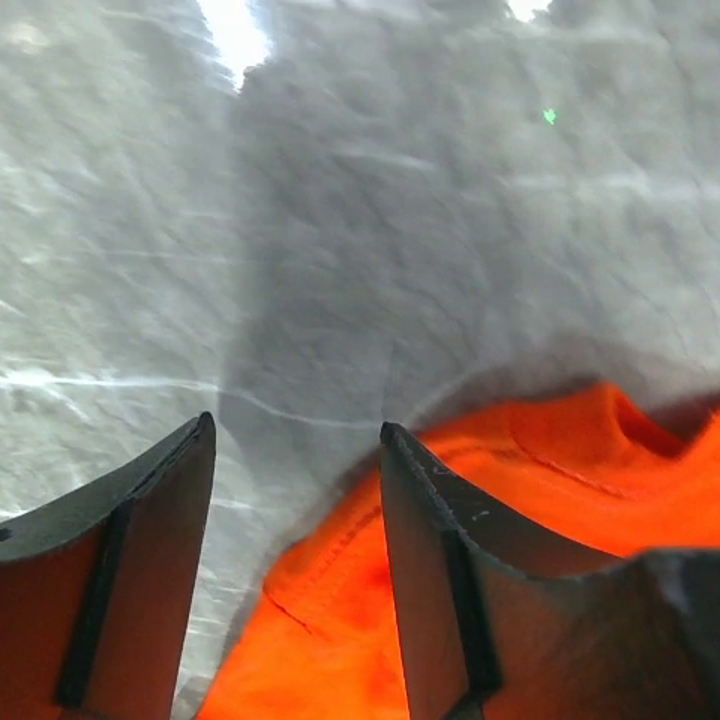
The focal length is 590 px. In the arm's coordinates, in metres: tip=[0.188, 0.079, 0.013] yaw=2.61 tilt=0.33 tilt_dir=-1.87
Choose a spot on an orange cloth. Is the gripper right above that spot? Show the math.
Orange cloth: pixel (315, 656)
Spot straight below the gripper: (299, 414)
Gap right in the image ≈ 0.006 m
Gap up in the image ≈ -0.093 m
Image right, in the arm's axes = (cos(yaw), sin(yaw)) = (cos(2.61), sin(2.61)) = (-0.862, 0.507)
Image up, in the arm's axes = (-sin(yaw), cos(yaw)) = (-0.507, -0.862)
Move = gap right × image right + gap up × image up = 0.006 × (-0.862, 0.507) + (-0.093) × (-0.507, -0.862) = (0.042, 0.083) m
Target = tip + move = (0.188, 0.079) + (0.042, 0.083) = (0.230, 0.162) m
Distance to move = √(0.042² + 0.083²) = 0.093 m
Lined up (within 0.02 m)? 0.093 ≥ 0.02, so no
